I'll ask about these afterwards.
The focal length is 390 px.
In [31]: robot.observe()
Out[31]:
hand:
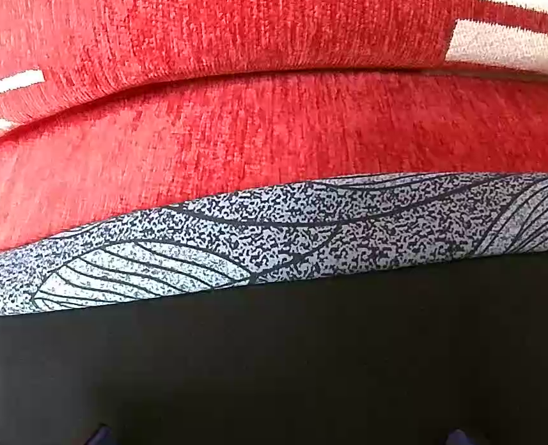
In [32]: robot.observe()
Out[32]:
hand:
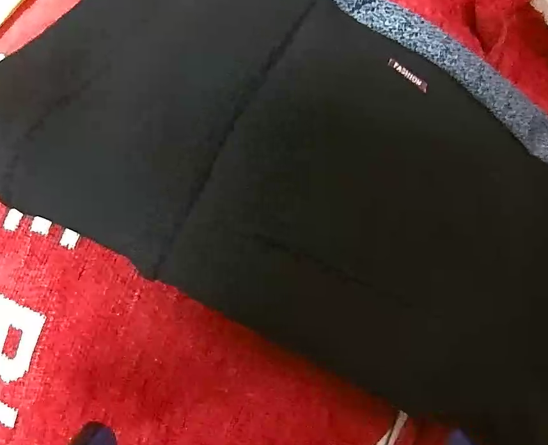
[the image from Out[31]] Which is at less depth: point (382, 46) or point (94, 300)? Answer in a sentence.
It's point (94, 300).
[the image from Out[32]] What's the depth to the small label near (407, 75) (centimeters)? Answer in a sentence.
The small label near (407, 75) sits about 17.7 centimetres away.
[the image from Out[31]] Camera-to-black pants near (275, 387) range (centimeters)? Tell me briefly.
Around 10.9 centimetres.
